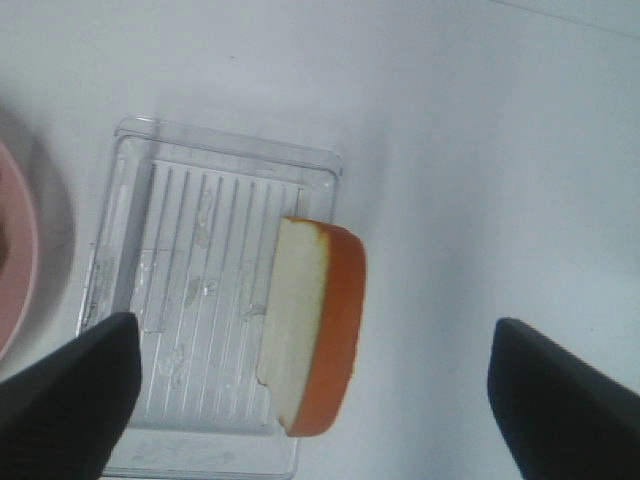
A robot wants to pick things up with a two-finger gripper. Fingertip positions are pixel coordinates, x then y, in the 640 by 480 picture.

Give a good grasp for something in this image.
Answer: [[265, 283], [383, 352]]

